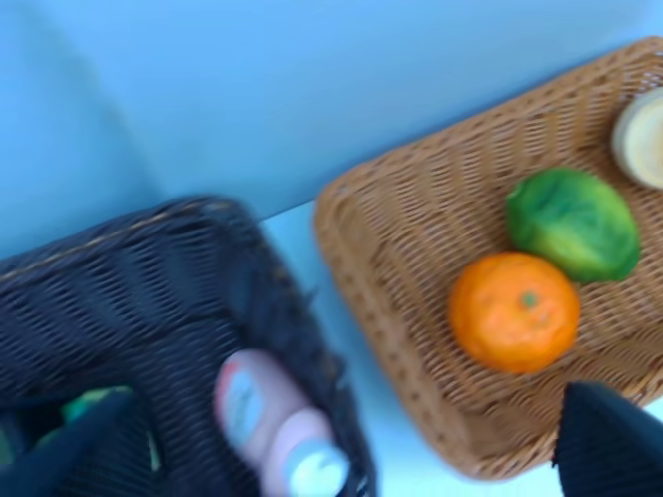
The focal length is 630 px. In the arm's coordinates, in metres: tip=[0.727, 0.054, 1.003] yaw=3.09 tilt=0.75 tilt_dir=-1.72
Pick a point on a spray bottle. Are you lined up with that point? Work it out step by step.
Spray bottle: at (275, 425)
Where the gripper would land if lowered straight down: (310, 446)
Error right in the image ≈ -0.016 m
Error up in the image ≈ 0.011 m
Image right, in the arm's axes = (cos(yaw), sin(yaw)) = (cos(3.09), sin(3.09)) = (-0.999, 0.052)
Image up, in the arm's axes = (-sin(yaw), cos(yaw)) = (-0.052, -0.999)
Move = error right · image right + error up · image up = -0.016 · (-0.999, 0.052) + 0.011 · (-0.052, -0.999) = (0.015, -0.012) m
Target = tip + move = (0.727, 0.054) + (0.015, -0.012) = (0.742, 0.042) m
Length of the move = √(0.015² + (-0.012)²) = 0.019 m
Lined up (within 0.02 m)? 0.019 < 0.02, so yes
